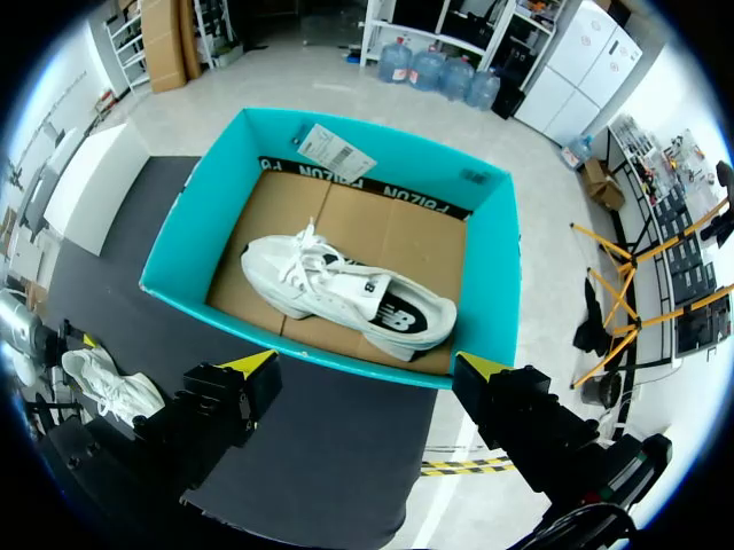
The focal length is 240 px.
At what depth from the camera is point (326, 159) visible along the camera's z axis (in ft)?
1.16

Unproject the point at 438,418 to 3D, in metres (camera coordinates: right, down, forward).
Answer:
(0.346, 0.738, 1.010)

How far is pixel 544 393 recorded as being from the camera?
2.38 inches

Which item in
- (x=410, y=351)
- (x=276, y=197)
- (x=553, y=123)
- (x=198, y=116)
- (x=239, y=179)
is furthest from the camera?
(x=553, y=123)

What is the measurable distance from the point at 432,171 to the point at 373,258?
0.16 meters

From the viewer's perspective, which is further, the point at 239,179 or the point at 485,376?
the point at 239,179

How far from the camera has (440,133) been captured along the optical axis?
159.9 cm

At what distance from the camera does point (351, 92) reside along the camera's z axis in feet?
5.50

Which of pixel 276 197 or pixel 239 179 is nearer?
pixel 239 179

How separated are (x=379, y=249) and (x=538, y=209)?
173.6 centimetres

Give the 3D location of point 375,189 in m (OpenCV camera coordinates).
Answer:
(0.011, -0.138, 0.399)

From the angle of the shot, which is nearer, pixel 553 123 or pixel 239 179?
pixel 239 179

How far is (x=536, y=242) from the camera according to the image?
1376 millimetres

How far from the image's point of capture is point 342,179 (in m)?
0.40

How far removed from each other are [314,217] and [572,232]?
6.906ft

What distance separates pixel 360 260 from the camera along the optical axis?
37.5 cm

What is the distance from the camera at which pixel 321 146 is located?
0.33 m

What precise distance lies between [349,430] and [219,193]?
39.1cm

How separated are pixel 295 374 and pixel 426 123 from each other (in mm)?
1927

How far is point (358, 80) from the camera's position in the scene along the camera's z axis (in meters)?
1.76

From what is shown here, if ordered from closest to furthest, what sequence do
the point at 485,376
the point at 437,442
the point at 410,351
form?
the point at 485,376 → the point at 410,351 → the point at 437,442

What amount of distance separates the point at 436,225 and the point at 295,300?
0.27m

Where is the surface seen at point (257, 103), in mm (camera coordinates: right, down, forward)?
(-943, -1412, 1542)
